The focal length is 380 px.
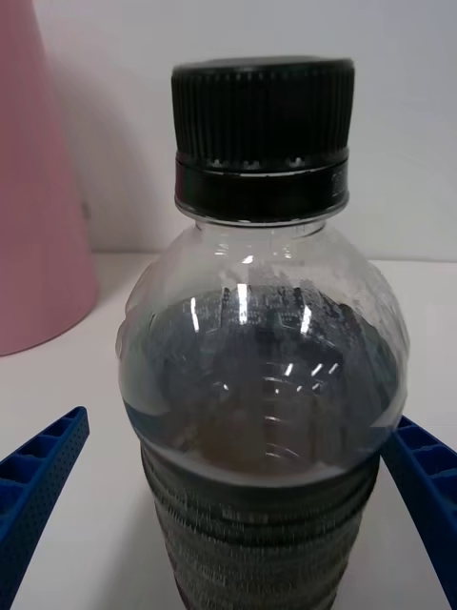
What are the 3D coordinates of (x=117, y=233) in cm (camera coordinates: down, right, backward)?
(-8.1, -11.8, -41.1)

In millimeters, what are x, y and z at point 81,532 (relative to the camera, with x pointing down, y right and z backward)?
(106, -68, -175)

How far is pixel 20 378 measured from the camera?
0.859 feet

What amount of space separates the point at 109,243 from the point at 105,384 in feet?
0.699

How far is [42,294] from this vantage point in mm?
281

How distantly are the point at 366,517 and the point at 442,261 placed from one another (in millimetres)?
297

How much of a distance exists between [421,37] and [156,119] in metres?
0.222

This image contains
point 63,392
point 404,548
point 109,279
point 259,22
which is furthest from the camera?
point 109,279

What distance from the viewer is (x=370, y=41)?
0.288 meters

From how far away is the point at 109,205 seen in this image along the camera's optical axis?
15.46 inches

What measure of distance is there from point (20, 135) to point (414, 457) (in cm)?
26.9

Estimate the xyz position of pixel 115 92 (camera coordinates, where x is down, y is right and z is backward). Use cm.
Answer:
(-19.1, -9.7, -32.9)

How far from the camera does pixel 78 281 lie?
0.312m

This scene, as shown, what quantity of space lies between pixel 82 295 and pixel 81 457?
15.0cm

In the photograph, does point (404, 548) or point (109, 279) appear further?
point (109, 279)

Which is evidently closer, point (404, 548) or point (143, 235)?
point (404, 548)

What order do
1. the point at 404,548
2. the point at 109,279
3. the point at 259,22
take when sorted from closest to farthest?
the point at 404,548
the point at 259,22
the point at 109,279

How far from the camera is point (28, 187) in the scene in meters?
0.247

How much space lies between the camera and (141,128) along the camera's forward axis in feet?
1.128

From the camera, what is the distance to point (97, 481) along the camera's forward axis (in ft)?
0.643

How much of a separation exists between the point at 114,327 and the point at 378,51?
30.4 centimetres

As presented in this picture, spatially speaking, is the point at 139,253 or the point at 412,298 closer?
the point at 412,298

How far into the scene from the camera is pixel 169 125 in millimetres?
339
